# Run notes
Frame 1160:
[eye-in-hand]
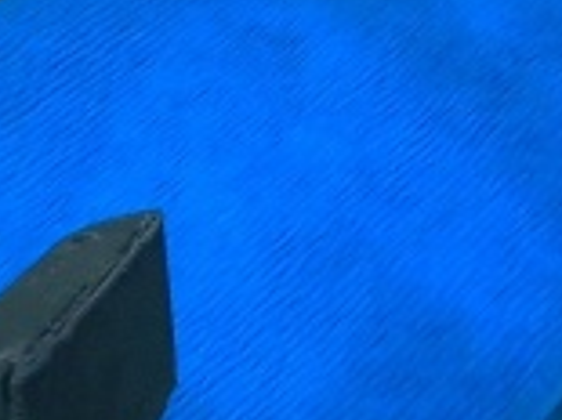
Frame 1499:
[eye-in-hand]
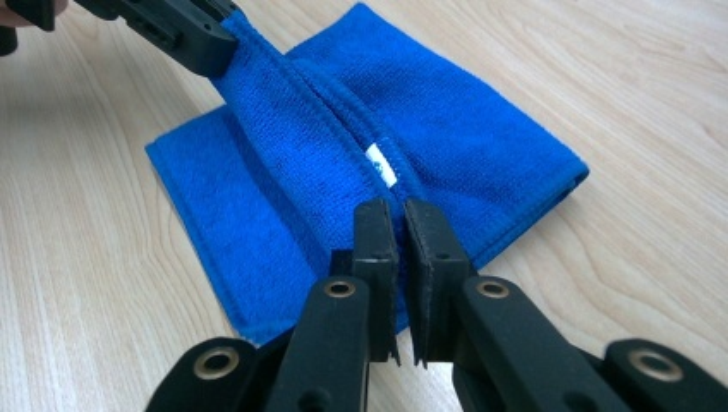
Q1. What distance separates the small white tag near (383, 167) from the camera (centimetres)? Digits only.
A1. 11.9

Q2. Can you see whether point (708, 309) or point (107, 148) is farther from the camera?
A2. point (107, 148)

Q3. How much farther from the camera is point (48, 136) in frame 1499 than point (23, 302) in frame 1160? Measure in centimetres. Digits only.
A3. 12.9

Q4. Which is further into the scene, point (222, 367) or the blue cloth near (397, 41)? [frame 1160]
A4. blue cloth near (397, 41)

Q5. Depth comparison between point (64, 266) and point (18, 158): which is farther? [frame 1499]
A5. point (18, 158)

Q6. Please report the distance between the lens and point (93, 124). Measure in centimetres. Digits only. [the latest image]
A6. 21.2

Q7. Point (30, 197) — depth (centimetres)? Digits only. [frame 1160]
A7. 16.3

